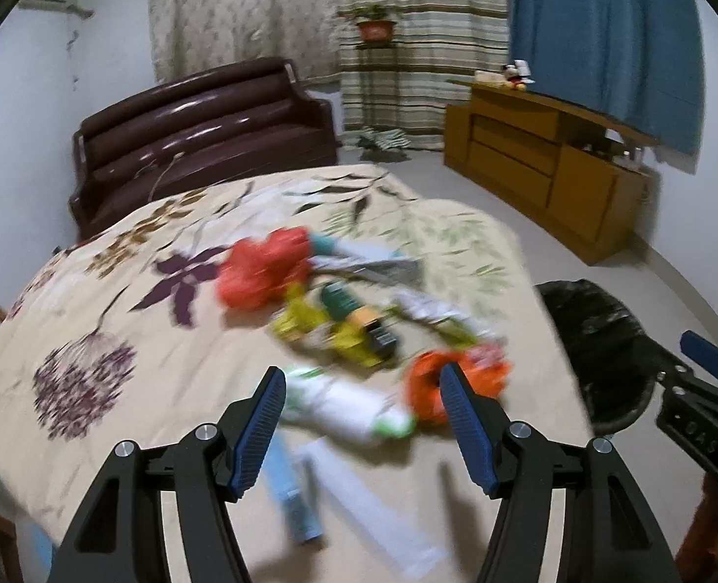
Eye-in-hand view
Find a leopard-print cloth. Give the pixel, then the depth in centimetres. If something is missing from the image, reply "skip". skip
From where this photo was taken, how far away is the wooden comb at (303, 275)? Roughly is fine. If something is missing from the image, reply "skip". skip
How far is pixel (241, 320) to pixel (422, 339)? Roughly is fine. 14 centimetres
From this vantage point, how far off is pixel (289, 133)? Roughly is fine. 185 centimetres
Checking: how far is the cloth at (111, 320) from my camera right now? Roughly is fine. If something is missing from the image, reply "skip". 23 centimetres
